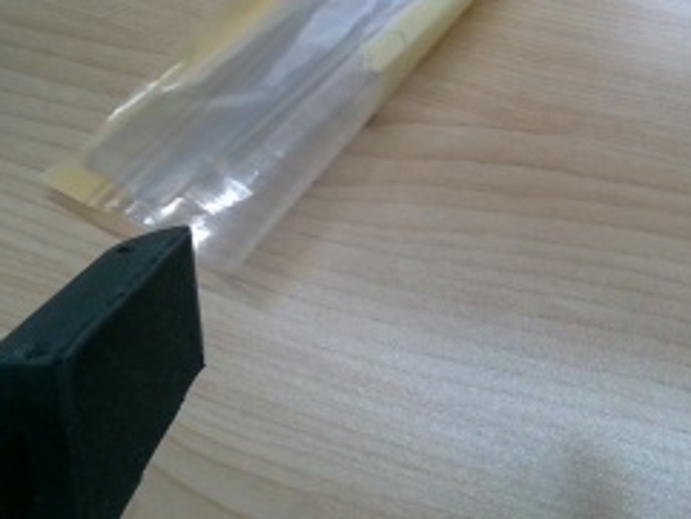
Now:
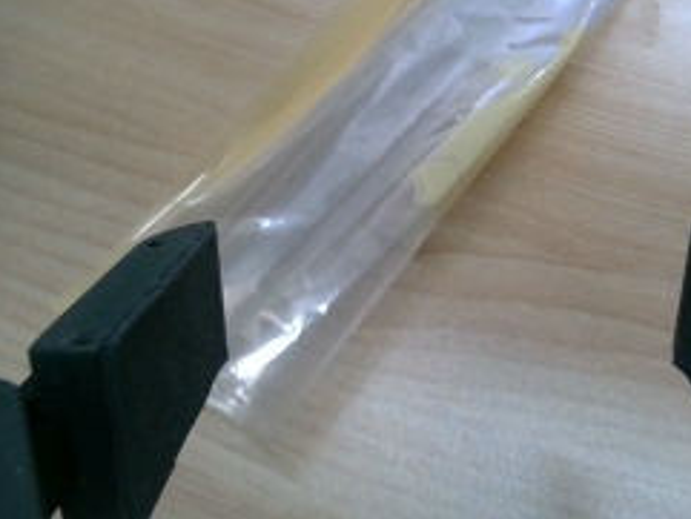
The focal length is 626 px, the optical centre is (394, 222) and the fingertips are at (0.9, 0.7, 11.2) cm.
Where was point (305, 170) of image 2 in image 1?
[269, 58]
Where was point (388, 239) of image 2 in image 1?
[335, 100]
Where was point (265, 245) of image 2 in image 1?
[230, 120]
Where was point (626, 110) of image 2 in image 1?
out of view
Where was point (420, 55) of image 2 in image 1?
out of view
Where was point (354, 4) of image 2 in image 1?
out of view
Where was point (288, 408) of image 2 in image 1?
[247, 251]
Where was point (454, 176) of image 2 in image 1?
[401, 48]
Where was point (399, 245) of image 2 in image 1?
[347, 107]
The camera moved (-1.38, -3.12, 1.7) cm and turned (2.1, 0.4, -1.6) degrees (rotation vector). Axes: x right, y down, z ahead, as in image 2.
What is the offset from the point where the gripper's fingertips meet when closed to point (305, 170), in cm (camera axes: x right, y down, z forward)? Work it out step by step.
In image 1: (269, 58)
Lens distortion: small
With the camera's turn undone = (269, 58) rotated by (-2.1, -0.4, 1.6) degrees = (270, 79)
Parallax in y = 79 - 170 = -91 px
Pixels from centre = 79 - 222 = -143 px
Depth = (focal length * move down - pixels from centre * move ahead) / parallax = (626 * (-3.12) - (-143) * 1.7) / (-91) = (-1953.12 - (-243.1)) / (-91) = -1710.02 / (-91) = 18.8 cm
Right of the camera = (x - centre x) * depth / focal length = (305 - 394) * 18.8 / 626 = -2.7 cm
Down from the camera = (y - centre y) * depth / focal length = (170 - 222) * 18.8 / 626 = -1.6 cm
Offset = (right, down, depth) - fingertips = (-2.7, -1.6, 18.8) - (0.9, 0.7, 11.2) = (-3.6, -2.3, 7.6) cm
Between the fingers? no
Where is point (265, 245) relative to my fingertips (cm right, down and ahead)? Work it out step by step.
In image 1: (230, 120)
Lens distortion: small
With the camera's turn undone = (230, 120) rotated by (-2.1, -0.4, 1.6) degrees = (229, 139)
Parallax in y = 139 - 245 = -106 px
Pixels from centre = 139 - 222 = -83 px
Depth = (focal length * move down - pixels from centre * move ahead) / parallax = (626 * (-3.12) - (-83) * 1.7) / (-106) = (-1953.12 - (-141.1)) / (-106) = -1812.02 / (-106) = 17.1 cm
Right of the camera = (x - centre x) * depth / focal length = (265 - 394) * 17.1 / 626 = -3.5 cm
Down from the camera = (y - centre y) * depth / focal length = (245 - 222) * 17.1 / 626 = 0.6 cm
Offset = (right, down, depth) - fingertips = (-3.5, 0.6, 17.1) - (0.9, 0.7, 11.2) = (-4.4, -0.1, 5.9) cm
Between the fingers? no
